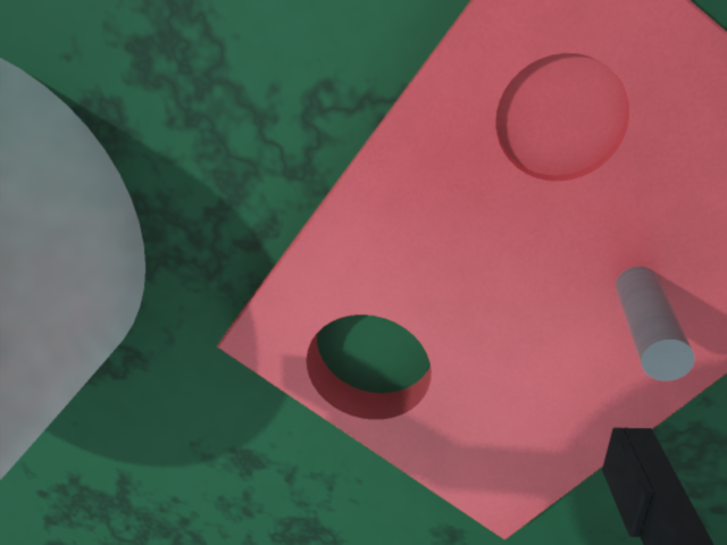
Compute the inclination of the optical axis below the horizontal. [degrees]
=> About 61 degrees.
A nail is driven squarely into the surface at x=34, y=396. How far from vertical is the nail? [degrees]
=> About 90 degrees.
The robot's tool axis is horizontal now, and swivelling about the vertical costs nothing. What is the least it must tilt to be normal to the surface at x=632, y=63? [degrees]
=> About 90 degrees.
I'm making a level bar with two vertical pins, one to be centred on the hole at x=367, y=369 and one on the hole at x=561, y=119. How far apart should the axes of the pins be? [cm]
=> About 8 cm.
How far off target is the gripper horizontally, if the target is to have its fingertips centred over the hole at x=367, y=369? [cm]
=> About 2 cm.
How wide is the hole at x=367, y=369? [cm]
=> About 3 cm.
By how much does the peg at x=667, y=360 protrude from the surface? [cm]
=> About 3 cm.
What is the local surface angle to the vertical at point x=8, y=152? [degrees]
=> About 1 degree.
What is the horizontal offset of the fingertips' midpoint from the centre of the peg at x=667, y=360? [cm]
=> About 7 cm.
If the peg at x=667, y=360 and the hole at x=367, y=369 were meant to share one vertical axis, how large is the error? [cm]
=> About 7 cm.
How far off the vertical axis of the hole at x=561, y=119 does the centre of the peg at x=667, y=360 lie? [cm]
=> About 4 cm.
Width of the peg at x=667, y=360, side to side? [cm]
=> About 1 cm.
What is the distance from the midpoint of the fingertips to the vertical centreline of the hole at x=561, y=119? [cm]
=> About 6 cm.
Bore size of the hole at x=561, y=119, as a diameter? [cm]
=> About 3 cm.
